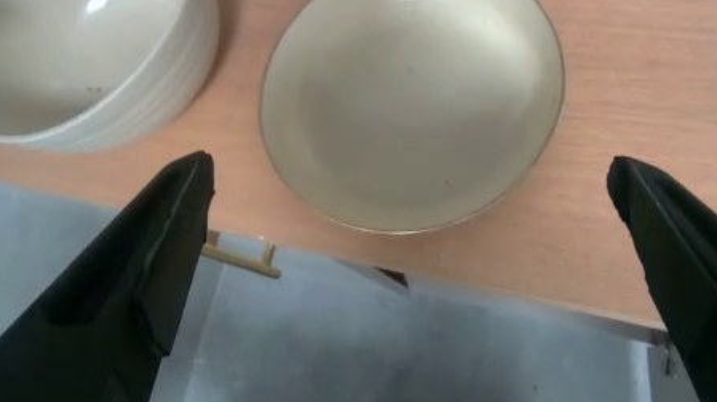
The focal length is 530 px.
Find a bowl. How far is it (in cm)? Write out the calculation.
Pixel: (412, 93)
Opposite edges: (262, 94), (562, 94)
Size in the image = 562 − 262 = 300 px
Actual size ≈ 15.9 cm
Depth = focal length × actual size / size in the image = 530 × 15.9 / 300 = 28.1 cm
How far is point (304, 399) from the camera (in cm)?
103.2
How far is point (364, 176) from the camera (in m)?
0.28
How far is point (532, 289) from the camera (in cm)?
24.1
